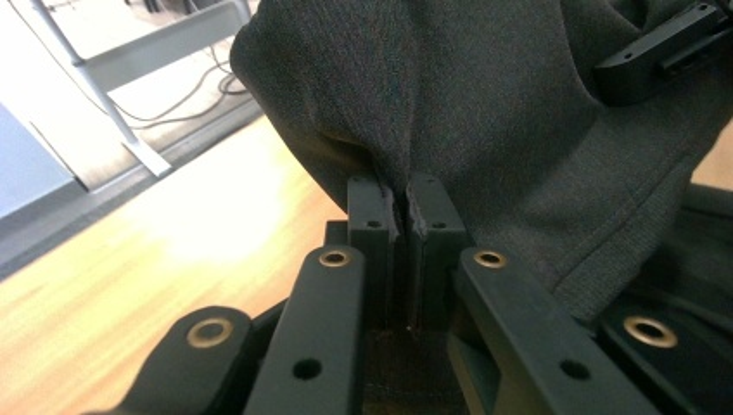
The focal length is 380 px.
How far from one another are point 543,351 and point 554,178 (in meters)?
0.122

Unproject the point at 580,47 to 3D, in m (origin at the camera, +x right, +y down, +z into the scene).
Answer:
(0.093, -0.070, 0.163)

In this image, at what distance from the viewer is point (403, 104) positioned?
4.26 inches

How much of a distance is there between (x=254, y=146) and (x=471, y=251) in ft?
1.248

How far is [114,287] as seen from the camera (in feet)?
0.993

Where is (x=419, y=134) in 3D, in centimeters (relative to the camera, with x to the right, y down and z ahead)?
(1.7, -2.4, 12.4)

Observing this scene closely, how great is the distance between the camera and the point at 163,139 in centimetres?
169.6

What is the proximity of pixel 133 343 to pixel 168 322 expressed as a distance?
2.5 cm

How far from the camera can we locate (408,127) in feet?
0.359

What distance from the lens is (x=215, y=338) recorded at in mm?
61

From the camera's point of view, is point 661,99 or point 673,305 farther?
point 673,305

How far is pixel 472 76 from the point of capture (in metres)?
0.134

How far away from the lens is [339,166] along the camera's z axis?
0.116 m

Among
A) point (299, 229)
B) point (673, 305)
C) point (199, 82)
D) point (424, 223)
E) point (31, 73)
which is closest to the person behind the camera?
point (424, 223)

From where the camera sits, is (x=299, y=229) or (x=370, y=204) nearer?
(x=370, y=204)

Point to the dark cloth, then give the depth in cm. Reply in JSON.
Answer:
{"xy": [484, 104], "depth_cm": 13.5}

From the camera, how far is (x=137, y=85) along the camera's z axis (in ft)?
5.816

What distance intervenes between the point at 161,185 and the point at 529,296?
410 millimetres
